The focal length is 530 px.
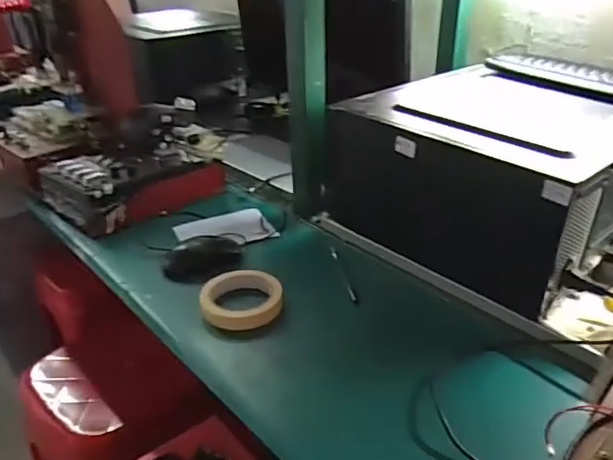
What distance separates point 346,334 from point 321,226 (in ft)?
0.80

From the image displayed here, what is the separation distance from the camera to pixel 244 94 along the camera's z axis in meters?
1.33

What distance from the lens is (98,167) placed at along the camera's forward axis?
88.2cm

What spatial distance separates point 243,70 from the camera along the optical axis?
4.302 feet

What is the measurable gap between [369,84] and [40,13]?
610 millimetres

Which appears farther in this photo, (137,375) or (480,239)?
(137,375)

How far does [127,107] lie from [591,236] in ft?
2.73

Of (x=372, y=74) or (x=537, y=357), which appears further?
(x=372, y=74)

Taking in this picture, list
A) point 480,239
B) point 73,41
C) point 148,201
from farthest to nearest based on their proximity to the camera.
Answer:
point 73,41
point 148,201
point 480,239

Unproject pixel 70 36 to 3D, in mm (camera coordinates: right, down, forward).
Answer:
(-401, -327, 980)

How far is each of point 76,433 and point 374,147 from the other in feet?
2.16

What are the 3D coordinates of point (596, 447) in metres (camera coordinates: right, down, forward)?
(0.225, 0.169, 0.381)

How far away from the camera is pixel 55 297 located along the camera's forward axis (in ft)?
3.91

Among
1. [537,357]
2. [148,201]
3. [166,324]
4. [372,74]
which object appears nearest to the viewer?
[537,357]

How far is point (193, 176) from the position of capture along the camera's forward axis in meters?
0.93

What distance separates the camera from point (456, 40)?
0.94 m

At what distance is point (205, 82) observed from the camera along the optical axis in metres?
1.29

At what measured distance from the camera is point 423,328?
0.62 meters

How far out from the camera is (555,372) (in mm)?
553

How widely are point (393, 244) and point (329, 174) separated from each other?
14.6cm

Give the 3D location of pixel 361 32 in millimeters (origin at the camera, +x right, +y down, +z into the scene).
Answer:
(117, -397, 1114)

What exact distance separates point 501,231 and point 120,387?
27.07 inches

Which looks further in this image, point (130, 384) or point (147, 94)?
point (147, 94)
